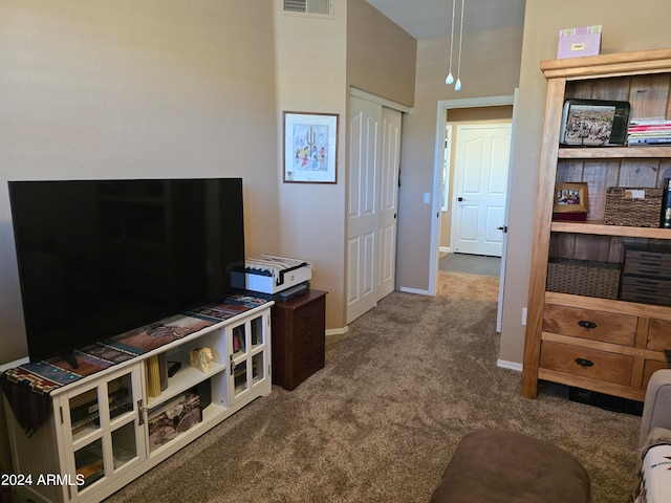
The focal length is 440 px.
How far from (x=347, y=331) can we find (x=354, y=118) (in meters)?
1.85

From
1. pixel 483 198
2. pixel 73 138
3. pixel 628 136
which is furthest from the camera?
pixel 483 198

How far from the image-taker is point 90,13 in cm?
203

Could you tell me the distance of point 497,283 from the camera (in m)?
5.71

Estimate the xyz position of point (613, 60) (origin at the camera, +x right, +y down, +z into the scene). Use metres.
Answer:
(1.45, -1.00, 2.27)

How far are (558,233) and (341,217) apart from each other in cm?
160

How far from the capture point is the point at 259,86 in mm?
3125

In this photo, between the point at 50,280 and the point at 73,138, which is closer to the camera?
the point at 50,280

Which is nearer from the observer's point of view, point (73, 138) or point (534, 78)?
point (73, 138)

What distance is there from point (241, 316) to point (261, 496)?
2.98ft

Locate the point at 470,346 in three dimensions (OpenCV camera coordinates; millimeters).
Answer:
(1106, 779, 3576)

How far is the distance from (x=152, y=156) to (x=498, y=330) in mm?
3159

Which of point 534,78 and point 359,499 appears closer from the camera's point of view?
point 359,499

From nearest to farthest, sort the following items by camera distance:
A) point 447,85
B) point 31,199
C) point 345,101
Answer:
1. point 31,199
2. point 345,101
3. point 447,85

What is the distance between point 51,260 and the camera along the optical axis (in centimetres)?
171

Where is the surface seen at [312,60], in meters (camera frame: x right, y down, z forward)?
(-0.17, -1.47, 3.34)

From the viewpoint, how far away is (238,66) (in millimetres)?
2914

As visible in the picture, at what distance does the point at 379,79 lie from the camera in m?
3.95

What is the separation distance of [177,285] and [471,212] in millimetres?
6253

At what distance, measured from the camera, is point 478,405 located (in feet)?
8.77

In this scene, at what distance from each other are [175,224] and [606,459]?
97.1 inches

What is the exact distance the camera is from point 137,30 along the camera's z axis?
2.24m

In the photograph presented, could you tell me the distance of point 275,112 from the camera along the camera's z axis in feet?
10.9
